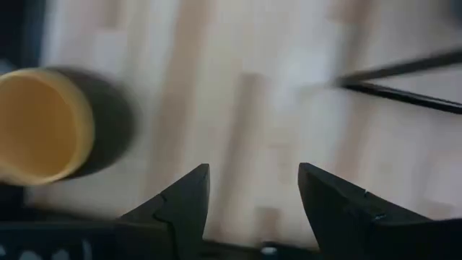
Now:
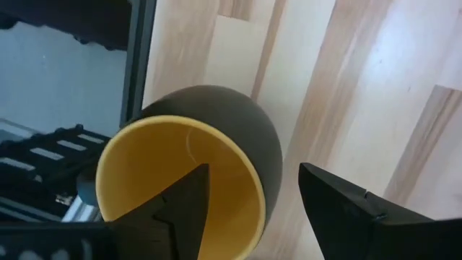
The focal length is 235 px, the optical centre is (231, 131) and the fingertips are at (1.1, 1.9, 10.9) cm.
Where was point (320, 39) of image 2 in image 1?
[167, 39]
